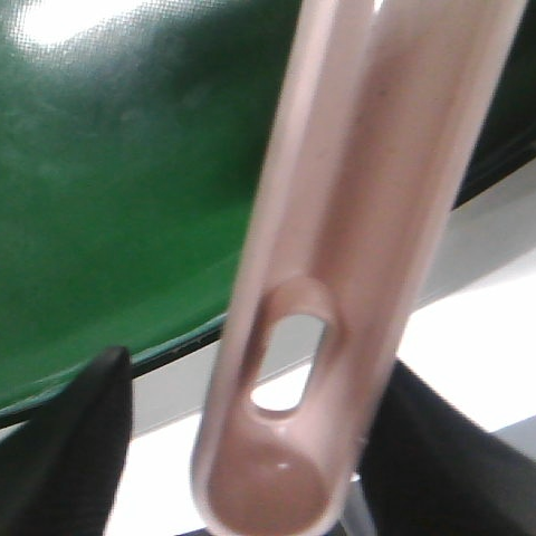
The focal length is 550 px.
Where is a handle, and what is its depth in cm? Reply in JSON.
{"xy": [386, 92], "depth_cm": 10.7}
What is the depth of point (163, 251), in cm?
19.9
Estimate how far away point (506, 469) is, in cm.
7.3
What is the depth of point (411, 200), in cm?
10.0
